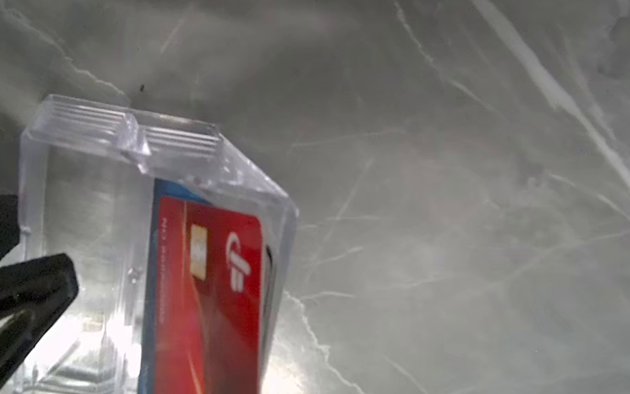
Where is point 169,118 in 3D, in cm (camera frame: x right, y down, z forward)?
(-4.8, -2.5, 14.7)

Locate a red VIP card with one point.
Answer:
[208, 297]

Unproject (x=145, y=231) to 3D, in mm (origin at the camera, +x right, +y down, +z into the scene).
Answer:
(-59, 11, 154)

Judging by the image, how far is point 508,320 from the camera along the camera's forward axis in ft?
0.586

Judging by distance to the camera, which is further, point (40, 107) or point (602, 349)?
point (602, 349)

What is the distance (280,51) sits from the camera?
0.480ft

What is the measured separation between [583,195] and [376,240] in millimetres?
67

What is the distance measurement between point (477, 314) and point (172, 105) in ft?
0.410

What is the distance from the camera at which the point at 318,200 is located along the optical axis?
0.525 feet

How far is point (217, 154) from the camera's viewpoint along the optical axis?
0.495 ft

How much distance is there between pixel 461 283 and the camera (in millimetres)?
173

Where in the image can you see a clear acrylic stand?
[72,211]

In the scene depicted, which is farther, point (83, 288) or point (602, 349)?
point (602, 349)

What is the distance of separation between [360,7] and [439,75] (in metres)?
0.032

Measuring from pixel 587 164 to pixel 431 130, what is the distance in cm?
5.1

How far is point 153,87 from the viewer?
144mm

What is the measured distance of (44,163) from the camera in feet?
0.472

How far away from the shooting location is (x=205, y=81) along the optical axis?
0.146 metres
